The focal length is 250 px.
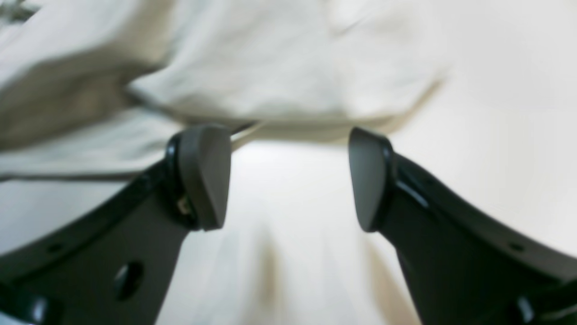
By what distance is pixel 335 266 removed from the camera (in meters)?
0.16

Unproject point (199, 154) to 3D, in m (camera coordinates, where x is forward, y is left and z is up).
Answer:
(0.080, 0.029, 0.003)

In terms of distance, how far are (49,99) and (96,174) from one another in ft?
0.22

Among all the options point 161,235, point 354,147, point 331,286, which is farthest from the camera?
point 331,286

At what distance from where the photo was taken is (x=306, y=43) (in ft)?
0.67

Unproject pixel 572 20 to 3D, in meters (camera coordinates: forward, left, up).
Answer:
(0.227, -0.269, 0.134)

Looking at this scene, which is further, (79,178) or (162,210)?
(79,178)

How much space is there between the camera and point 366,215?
0.09 meters

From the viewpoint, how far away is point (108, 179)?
17.7 centimetres

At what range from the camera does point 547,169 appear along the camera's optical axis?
0.18m

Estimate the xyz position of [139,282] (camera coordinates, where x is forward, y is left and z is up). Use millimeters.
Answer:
(68, 41, -33)

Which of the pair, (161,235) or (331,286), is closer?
(161,235)

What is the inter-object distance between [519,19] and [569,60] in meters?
0.06

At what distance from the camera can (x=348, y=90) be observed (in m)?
0.20

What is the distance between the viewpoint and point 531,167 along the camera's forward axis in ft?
0.60

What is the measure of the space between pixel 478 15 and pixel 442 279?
0.27 m

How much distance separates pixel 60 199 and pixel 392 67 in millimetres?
271

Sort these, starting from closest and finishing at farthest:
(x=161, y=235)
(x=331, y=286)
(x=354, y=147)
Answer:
(x=161, y=235), (x=354, y=147), (x=331, y=286)

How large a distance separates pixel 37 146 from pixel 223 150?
17.8 cm

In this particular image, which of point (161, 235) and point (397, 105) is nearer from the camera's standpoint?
point (161, 235)

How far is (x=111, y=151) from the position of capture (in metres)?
0.18

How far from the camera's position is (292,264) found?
0.16m

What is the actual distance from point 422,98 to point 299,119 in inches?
3.96
